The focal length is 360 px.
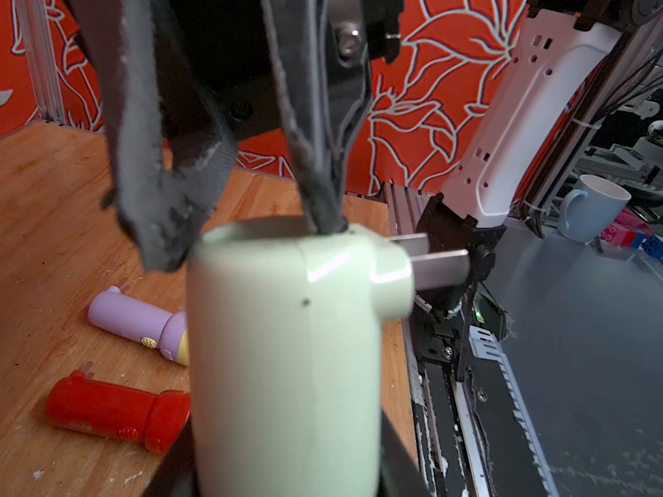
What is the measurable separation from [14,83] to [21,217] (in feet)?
1.115

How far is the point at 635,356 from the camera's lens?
0.555 meters

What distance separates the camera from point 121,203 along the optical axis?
0.187 ft

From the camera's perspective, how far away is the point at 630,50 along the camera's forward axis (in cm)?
59.6

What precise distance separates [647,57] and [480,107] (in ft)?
0.761

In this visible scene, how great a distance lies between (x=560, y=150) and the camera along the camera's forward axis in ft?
2.334

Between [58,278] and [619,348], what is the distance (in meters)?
0.739

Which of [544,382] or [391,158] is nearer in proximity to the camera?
[544,382]

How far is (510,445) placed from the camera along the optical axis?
40.4cm

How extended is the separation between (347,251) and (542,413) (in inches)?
18.66

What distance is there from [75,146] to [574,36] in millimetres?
743

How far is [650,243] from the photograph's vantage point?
2.577 ft

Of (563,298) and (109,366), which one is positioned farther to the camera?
(563,298)

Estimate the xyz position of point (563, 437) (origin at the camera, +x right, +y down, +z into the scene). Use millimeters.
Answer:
(238, 183, 429)

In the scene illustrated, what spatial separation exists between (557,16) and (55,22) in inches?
31.91

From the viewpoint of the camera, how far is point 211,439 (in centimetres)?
6.4

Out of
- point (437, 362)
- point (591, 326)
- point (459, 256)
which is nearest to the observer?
point (459, 256)

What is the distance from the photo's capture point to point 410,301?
0.069 meters

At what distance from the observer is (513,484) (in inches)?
14.73

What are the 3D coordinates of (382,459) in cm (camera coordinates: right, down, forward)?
(1.0, 4.1, 8.2)

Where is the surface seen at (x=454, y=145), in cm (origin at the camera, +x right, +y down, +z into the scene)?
(24.1, -19.6, 74.5)

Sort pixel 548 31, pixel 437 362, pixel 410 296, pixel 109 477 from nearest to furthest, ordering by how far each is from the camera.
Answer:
pixel 410 296
pixel 109 477
pixel 548 31
pixel 437 362

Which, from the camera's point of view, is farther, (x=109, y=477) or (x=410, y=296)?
(x=109, y=477)
